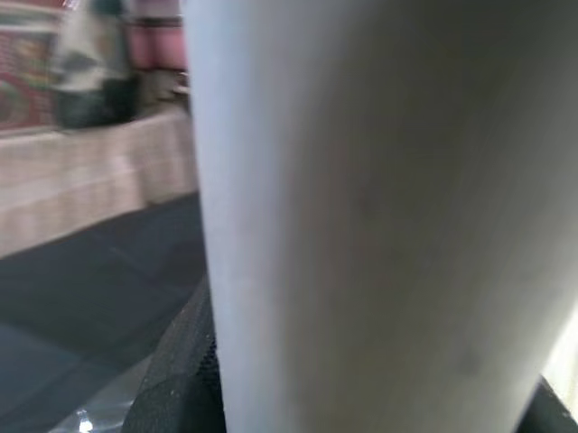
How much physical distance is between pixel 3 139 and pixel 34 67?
0.15 m

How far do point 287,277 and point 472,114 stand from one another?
31mm

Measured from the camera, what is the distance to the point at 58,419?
7.94 inches

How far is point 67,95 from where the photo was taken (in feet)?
2.43

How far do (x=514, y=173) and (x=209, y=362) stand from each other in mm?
56

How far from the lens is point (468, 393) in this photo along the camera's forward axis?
0.195 ft

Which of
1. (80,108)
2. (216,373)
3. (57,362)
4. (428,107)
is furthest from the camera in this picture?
(80,108)

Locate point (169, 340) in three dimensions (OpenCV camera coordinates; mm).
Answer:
(-23, 24, 69)

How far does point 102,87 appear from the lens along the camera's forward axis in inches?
30.94

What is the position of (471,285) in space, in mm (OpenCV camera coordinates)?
(26, 10, 51)

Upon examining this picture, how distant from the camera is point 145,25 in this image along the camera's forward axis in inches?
34.37

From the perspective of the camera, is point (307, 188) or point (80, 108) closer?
point (307, 188)

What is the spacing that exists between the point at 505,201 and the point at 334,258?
0.02 m

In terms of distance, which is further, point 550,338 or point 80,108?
point 80,108

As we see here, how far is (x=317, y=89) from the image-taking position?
0.140ft

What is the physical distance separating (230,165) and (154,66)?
1.01m

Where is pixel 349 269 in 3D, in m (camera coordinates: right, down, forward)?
(0.008, 0.008, 0.051)

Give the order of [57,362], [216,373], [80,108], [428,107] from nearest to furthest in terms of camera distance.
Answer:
[428,107], [216,373], [57,362], [80,108]

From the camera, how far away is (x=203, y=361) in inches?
2.55

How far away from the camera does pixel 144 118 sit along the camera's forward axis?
877 millimetres

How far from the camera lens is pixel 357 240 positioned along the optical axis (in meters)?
0.05

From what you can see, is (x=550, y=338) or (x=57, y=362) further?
(x=57, y=362)

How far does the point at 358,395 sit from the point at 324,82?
48 millimetres
